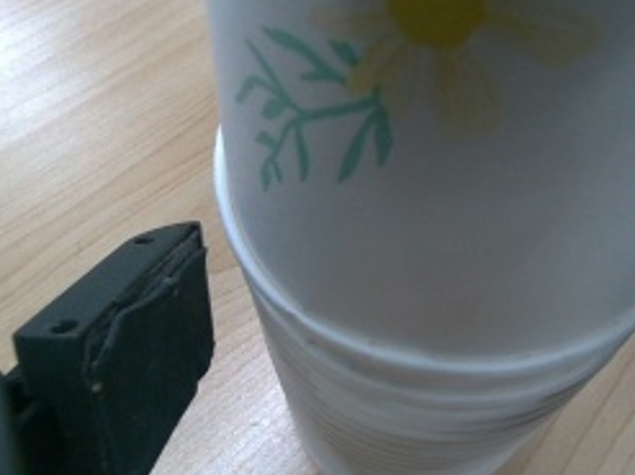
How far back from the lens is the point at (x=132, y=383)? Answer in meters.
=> 0.078 m
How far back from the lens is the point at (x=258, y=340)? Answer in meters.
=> 0.187 m
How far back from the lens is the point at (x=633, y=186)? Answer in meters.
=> 0.045 m
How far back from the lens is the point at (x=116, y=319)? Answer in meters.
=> 0.076 m
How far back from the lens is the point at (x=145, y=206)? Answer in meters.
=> 0.221 m
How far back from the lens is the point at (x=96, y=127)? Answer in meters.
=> 0.246 m
